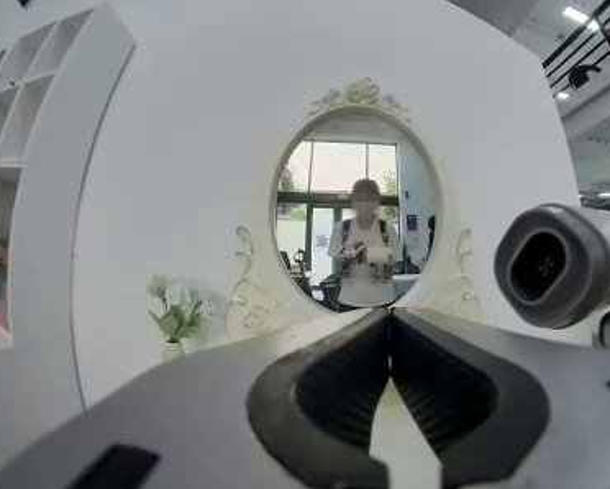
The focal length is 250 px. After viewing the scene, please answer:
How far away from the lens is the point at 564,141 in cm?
58.6

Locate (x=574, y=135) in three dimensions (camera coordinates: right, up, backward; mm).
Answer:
(2693, 980, -1362)

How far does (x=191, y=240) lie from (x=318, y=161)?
397mm

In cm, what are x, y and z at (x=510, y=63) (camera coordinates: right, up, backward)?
(84.0, 75.1, -61.1)

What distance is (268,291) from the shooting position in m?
0.64

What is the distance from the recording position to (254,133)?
2.155 ft

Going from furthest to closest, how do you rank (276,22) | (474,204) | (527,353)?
1. (276,22)
2. (474,204)
3. (527,353)

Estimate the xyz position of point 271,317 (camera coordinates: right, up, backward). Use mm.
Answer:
(-85, -179, -639)

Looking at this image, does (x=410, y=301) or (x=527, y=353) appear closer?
(x=527, y=353)

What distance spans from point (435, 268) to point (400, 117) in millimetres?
437

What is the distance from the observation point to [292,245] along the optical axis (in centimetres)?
68.0

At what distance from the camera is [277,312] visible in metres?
0.64

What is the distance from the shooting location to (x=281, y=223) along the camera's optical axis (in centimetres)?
67.7

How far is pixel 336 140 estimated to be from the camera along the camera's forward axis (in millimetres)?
672

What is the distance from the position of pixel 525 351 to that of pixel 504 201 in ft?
2.47

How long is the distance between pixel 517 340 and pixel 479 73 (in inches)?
40.37

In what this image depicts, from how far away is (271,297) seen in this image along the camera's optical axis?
64.1cm

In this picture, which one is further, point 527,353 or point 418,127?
point 418,127

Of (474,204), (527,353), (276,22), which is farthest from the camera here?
(276,22)

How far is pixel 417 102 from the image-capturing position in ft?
2.01

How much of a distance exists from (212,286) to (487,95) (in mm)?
1061

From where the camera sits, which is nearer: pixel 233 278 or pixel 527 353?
pixel 527 353

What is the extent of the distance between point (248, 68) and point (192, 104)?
0.675 feet
